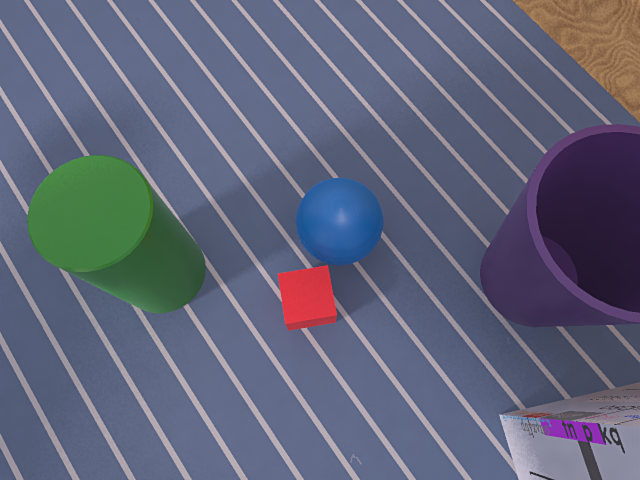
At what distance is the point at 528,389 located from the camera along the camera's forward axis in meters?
0.227

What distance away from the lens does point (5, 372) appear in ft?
0.752

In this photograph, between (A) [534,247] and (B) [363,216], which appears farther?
(B) [363,216]

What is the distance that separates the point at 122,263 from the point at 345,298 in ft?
0.359

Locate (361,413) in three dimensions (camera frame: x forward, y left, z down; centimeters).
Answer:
(22.4, -1.8, 7.7)

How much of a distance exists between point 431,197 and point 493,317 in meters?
0.066

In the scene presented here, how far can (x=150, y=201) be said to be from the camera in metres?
0.166

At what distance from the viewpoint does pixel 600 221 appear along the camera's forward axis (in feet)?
0.705

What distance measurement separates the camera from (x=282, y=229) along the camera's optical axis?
0.820 ft

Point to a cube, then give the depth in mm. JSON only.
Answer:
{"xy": [307, 298], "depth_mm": 217}

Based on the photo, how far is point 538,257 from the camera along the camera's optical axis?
161 millimetres

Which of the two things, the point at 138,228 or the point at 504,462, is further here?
the point at 504,462

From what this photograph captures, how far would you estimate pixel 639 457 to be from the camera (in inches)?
5.03

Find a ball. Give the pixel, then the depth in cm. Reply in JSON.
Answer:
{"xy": [339, 221], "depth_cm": 21.0}

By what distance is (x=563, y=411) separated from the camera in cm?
18.6

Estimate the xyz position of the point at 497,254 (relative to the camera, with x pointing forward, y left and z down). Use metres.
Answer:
(0.206, -0.072, 0.006)

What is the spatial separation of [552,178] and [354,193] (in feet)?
0.255

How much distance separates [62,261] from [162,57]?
16.2 centimetres
